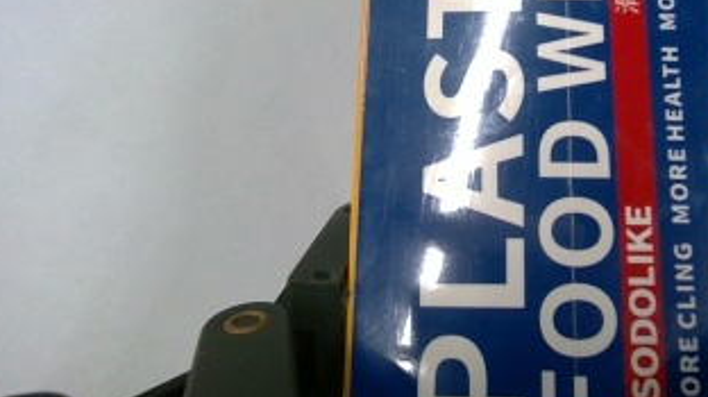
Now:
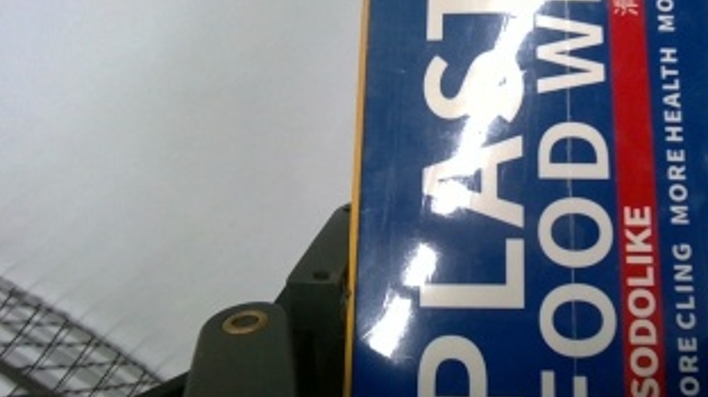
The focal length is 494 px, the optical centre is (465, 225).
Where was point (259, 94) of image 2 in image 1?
[95, 110]
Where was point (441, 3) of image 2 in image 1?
moved
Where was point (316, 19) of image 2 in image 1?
[152, 5]
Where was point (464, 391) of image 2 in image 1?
moved
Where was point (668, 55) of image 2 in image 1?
moved
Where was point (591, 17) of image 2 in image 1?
moved
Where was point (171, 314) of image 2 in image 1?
out of view
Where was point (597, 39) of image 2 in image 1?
moved
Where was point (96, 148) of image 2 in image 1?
out of view
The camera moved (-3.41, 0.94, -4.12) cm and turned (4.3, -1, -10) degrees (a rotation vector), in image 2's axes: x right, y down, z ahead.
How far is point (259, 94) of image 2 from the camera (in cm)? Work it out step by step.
Match in image 1: (95, 110)
Lens distortion: small
With the camera's turn undone = (95, 110) rotated by (-4.3, 1, 10) degrees = (137, 90)
Parallax in x = 137 − 259 = -122 px
Pixels from centre = 137 − 465 = -328 px
Depth = (focal length × move right − pixels from centre × move ahead) ÷ parallax = (494 × (-3.41) − (-328) × (-4.12)) ÷ (-122) = (-1684.54 − 1351.36) ÷ (-122) = -3035.9 ÷ (-122) = 24.9 cm
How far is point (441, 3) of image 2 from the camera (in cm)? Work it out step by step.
Match in image 1: it moved, so can't triangulate
Depth ≈ 8.5 cm
